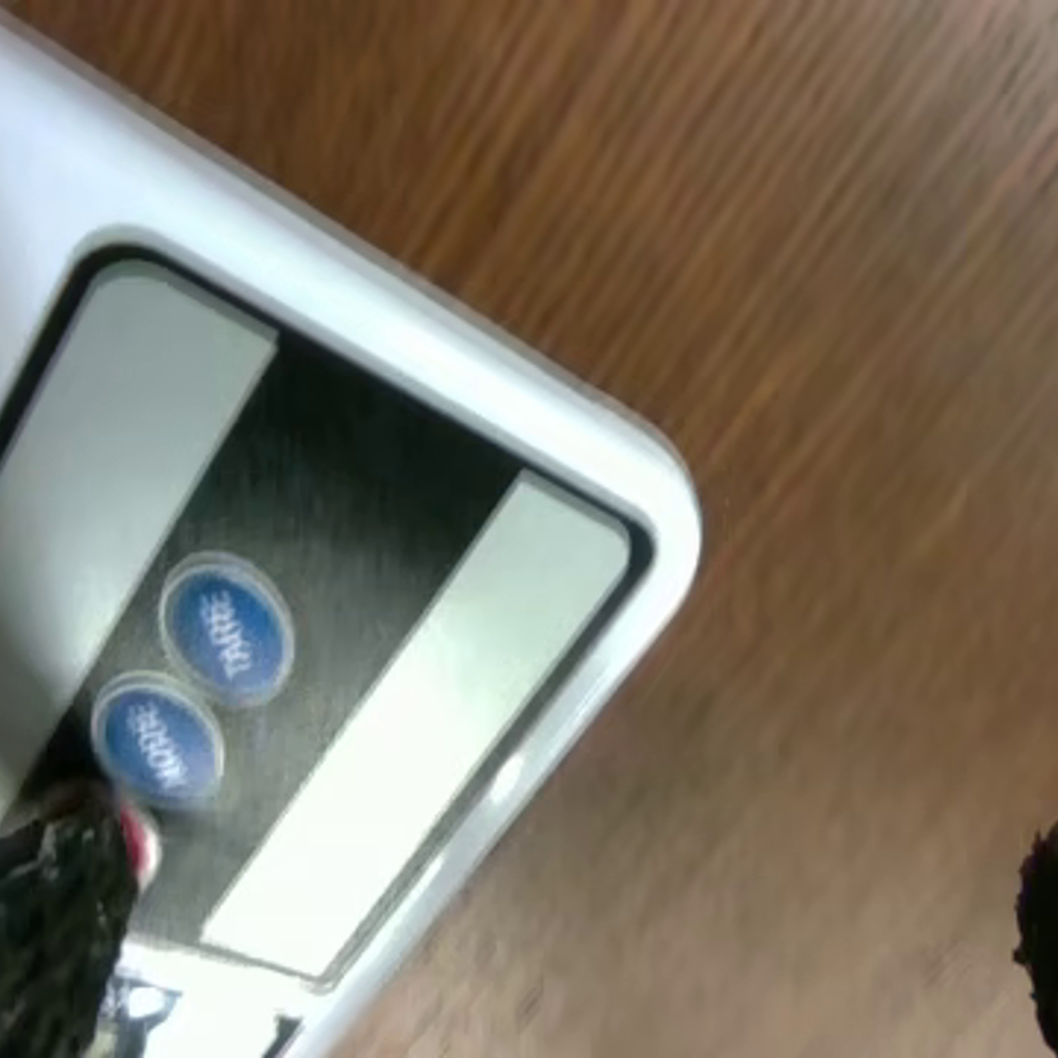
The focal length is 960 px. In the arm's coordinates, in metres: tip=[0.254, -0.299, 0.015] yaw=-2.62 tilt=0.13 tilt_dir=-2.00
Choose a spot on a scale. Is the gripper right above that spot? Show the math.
Scale: at (98, 456)
Where the gripper would land: (572, 791)
Offset right in the picture: about -0.040 m
Offset up in the picture: about 0.043 m
Picture right, in the arm's axes = (cos(yaw), sin(yaw)) = (cos(-2.62), sin(-2.62)) = (-0.867, -0.498)
Picture up, in the arm's axes = (-sin(yaw), cos(yaw)) = (0.498, -0.867)
Move = offset right * picture right + offset up * picture up = -0.040 * (-0.867, -0.498) + 0.043 * (0.498, -0.867) = (0.056, -0.017) m
New position = tip + move = (0.254, -0.299) + (0.056, -0.017) = (0.310, -0.316) m
Distance to move = sqrt(0.056^2 + (-0.017)^2) = 0.059 m
Lined up (within 0.02 m)? 0.059 >= 0.02, so no
